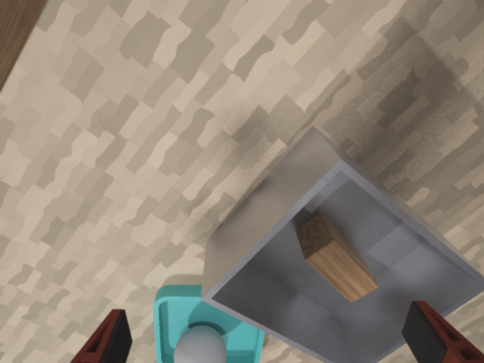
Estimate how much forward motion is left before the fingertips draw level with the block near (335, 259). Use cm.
17.3 centimeters
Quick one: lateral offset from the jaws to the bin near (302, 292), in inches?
Right: 3.0 inches
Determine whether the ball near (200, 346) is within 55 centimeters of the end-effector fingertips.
Yes
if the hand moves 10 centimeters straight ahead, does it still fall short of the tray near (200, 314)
Yes
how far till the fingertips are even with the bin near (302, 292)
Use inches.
8.8 inches
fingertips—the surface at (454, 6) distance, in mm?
303 millimeters
